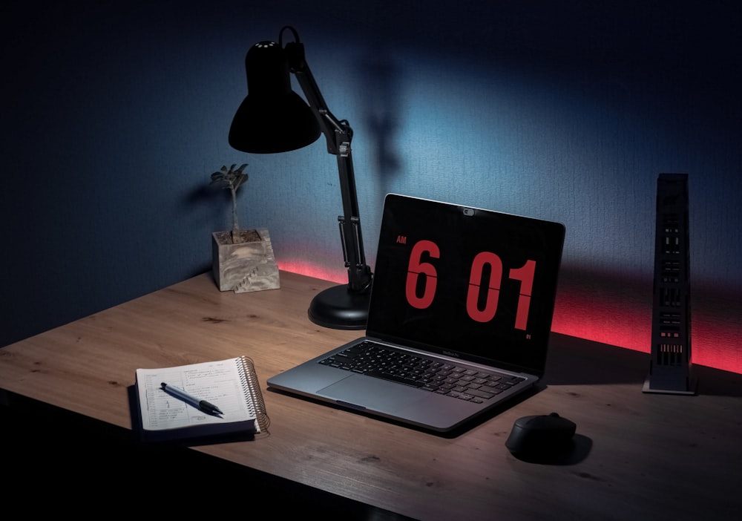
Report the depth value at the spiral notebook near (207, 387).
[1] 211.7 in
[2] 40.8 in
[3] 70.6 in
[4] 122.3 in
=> 3
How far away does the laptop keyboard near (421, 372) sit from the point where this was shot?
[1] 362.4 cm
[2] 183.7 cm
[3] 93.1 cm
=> 2
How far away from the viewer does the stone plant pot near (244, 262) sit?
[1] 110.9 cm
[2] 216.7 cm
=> 2
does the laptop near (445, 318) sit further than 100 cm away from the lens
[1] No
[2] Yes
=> 2
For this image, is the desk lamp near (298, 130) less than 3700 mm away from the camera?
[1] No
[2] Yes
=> 2
